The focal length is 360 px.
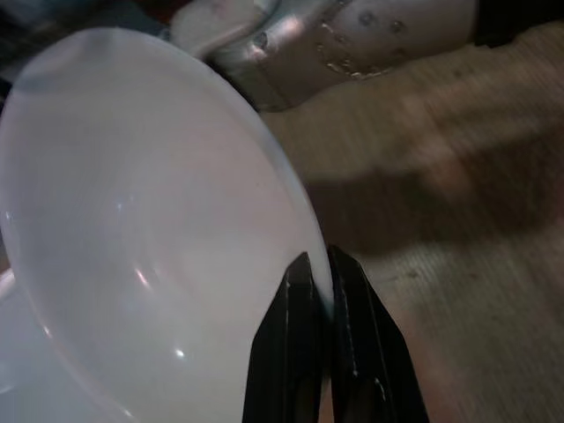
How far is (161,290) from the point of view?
160 millimetres

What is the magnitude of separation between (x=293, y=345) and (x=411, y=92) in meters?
0.267

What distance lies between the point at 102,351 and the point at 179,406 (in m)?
0.043

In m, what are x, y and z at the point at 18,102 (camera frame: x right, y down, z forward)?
(-0.085, -0.035, 0.117)

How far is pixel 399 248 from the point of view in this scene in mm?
237

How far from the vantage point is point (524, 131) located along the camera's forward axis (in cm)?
23.4

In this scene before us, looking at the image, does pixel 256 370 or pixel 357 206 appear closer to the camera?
pixel 256 370

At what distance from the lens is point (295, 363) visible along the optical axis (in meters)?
0.069

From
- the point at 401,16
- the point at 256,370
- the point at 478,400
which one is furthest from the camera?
the point at 478,400

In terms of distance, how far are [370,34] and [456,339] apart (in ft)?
0.528

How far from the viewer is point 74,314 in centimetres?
16.0

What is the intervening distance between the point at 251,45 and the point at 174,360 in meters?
0.130

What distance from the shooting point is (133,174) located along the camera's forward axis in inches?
5.57

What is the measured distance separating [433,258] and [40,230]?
0.675 feet

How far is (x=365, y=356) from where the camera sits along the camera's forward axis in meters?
0.068

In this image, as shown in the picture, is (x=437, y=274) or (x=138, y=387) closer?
(x=138, y=387)

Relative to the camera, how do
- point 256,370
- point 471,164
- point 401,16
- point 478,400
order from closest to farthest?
point 256,370 < point 401,16 < point 478,400 < point 471,164

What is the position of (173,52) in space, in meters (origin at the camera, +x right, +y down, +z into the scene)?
(-0.026, -0.037, 0.083)

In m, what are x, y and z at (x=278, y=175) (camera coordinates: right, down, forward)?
(-0.001, -0.008, 0.080)

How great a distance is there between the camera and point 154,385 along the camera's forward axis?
15.2cm

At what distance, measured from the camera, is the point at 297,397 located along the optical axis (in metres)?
0.065

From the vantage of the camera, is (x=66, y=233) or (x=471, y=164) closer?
(x=66, y=233)

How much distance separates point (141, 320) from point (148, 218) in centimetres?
4.7
